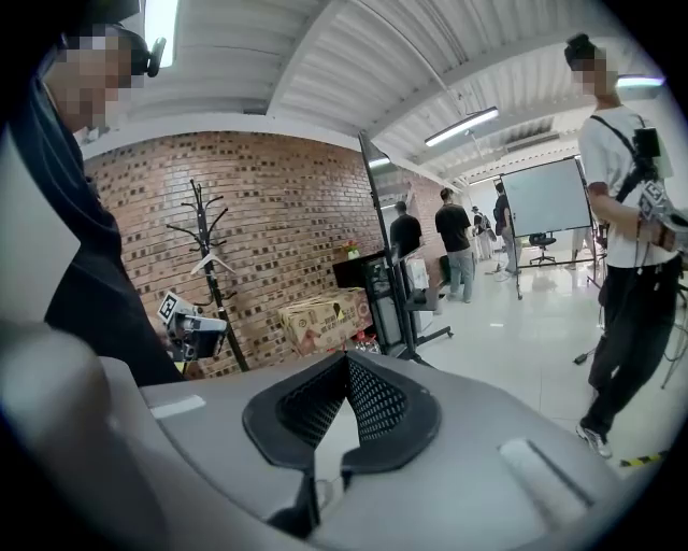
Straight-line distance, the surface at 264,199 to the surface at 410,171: 2.79 meters.
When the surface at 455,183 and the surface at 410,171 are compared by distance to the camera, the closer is the surface at 410,171.
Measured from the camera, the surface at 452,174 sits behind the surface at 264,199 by 2.48 meters.
